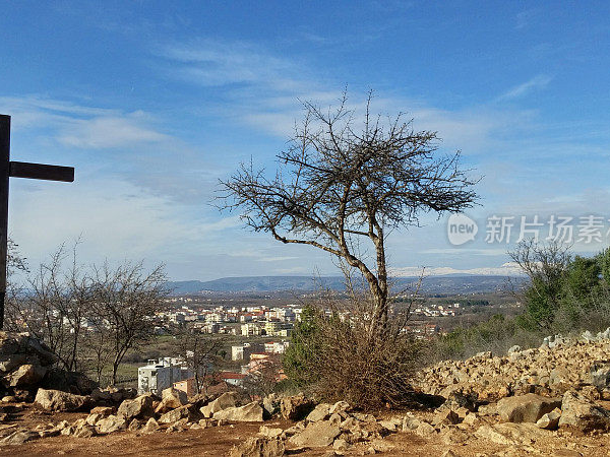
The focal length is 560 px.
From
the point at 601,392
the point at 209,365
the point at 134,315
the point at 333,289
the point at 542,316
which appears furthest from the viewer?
the point at 542,316

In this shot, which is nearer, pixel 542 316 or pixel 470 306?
pixel 542 316

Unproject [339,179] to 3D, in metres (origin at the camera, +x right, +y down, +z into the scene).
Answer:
(0.48, -0.70, 8.05)

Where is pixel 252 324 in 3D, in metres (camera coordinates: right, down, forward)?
(-3.24, 5.92, 34.51)

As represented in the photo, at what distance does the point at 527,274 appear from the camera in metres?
31.9

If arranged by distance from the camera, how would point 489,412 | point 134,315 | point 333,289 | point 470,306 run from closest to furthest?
point 489,412, point 333,289, point 134,315, point 470,306

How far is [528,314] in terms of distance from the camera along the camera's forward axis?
99.8ft

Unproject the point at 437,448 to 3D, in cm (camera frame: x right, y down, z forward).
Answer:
(108, 180, 468)

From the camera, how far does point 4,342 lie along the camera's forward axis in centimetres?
768

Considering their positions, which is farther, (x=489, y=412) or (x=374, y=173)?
(x=374, y=173)

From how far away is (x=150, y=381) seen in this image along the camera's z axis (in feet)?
55.4

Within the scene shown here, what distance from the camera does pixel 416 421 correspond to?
532cm

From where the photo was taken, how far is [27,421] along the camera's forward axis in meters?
6.15

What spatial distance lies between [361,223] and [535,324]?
78.6ft

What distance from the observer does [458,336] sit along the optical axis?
31.5 meters

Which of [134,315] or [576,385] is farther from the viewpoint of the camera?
[134,315]

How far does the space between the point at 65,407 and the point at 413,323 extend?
4.38 metres

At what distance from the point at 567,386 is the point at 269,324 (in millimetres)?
23026

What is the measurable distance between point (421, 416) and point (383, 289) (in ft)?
6.48

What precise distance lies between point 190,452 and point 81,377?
14.1 ft

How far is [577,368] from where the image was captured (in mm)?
10683

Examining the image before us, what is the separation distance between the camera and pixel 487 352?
55.9 feet

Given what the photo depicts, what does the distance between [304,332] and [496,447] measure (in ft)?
10.4
